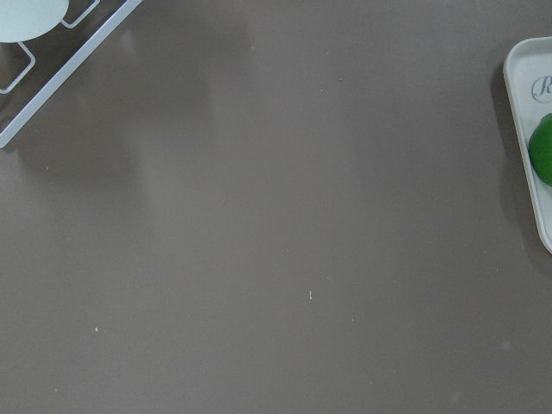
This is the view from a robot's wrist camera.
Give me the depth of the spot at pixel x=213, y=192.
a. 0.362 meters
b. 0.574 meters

a. 0.362 meters

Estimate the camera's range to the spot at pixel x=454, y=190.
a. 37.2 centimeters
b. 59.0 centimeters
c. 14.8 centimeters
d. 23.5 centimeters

a. 37.2 centimeters

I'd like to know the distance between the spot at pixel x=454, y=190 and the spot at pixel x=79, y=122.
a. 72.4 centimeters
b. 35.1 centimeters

b. 35.1 centimeters

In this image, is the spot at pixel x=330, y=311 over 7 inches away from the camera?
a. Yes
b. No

a. Yes

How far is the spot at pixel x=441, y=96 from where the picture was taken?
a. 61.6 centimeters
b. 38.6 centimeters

b. 38.6 centimeters

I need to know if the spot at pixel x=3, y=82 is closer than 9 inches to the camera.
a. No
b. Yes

a. No

